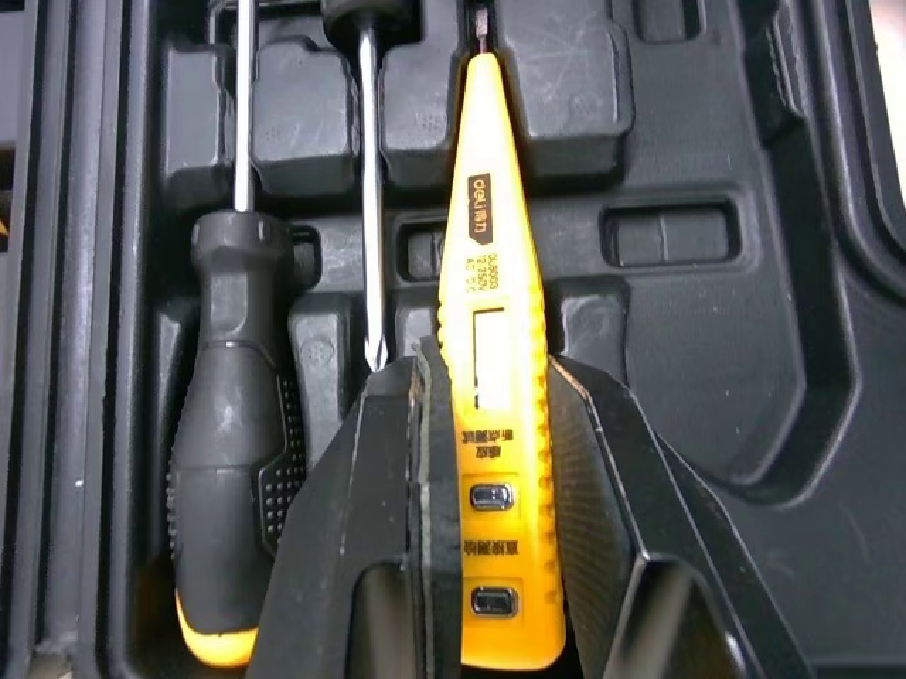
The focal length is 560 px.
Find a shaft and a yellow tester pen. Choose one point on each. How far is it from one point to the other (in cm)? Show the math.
Shaft: pixel (373, 173), depth ≈ 11.6 cm
Yellow tester pen: pixel (491, 296), depth ≈ 9.9 cm
Offset across the image ≈ 3.6 cm
Depth offset = 11.6 - 9.9 = 1.7 cm
Distance = sqrt(offset across the image^2 + depth offset^2) = sqrt(3.6^2 + 1.7^2) = 4.0 cm
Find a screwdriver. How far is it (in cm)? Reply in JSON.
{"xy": [234, 480], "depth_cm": 10.2}
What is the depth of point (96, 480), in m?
0.104
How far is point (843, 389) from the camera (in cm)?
10.1
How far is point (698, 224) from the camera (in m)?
0.115
